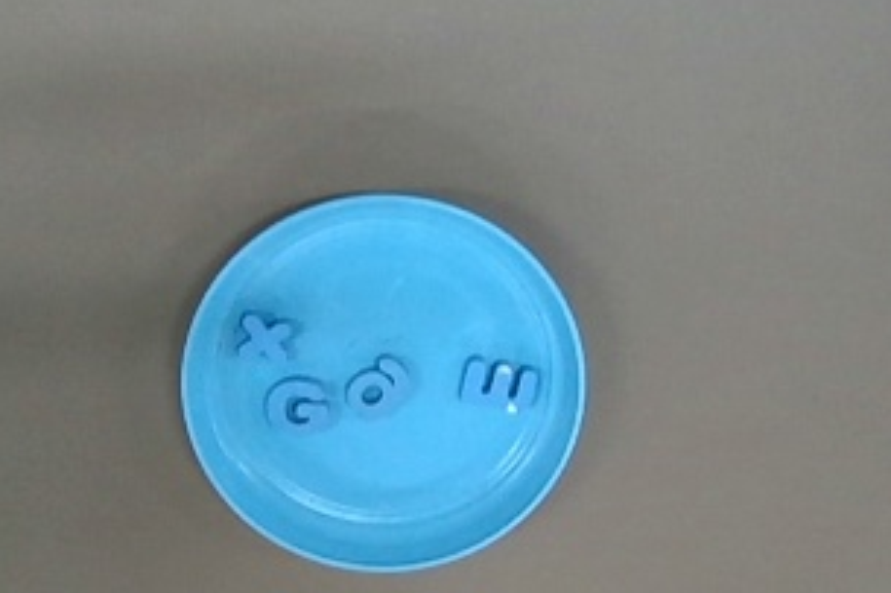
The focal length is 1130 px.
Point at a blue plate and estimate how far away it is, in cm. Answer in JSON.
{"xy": [384, 515], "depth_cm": 58.9}
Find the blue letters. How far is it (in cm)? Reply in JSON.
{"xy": [375, 389], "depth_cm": 57.2}
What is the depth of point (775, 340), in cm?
57.7
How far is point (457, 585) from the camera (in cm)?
61.0
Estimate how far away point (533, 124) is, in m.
0.543
